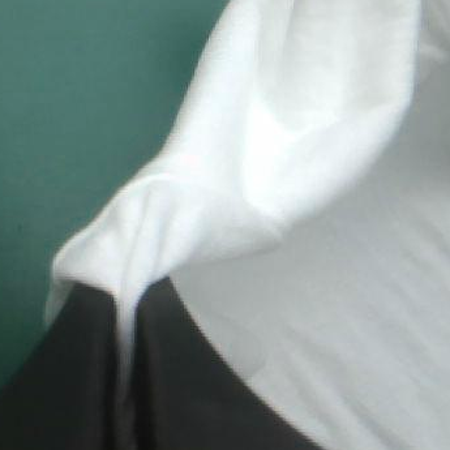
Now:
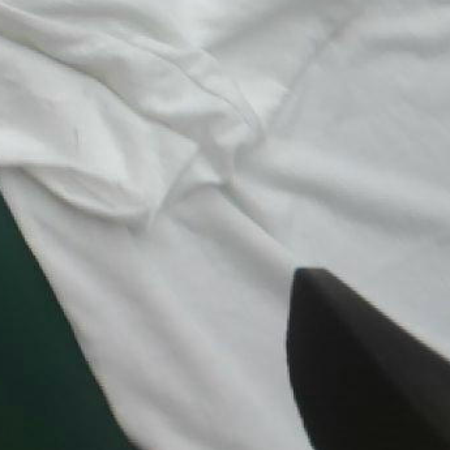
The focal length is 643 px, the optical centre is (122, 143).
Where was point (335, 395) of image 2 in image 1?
on the gripper
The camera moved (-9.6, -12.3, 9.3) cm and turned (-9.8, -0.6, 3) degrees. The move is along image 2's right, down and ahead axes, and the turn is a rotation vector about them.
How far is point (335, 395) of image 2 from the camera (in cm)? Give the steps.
Match in image 1: it moves with the camera, so can't triangulate
Depth ≈ 9.8 cm
